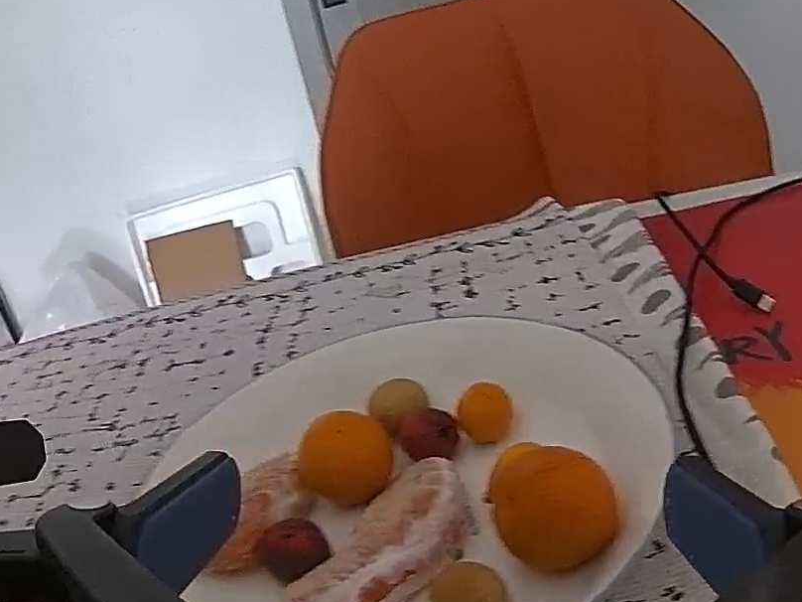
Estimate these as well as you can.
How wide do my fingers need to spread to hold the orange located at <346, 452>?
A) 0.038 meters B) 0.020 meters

A) 0.038 meters

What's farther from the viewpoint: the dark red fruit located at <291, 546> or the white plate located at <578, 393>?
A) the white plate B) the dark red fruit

A) the white plate

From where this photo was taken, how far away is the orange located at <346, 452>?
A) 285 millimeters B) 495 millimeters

A) 285 millimeters

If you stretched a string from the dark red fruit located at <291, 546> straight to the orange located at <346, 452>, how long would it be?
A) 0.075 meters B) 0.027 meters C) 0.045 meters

C) 0.045 meters

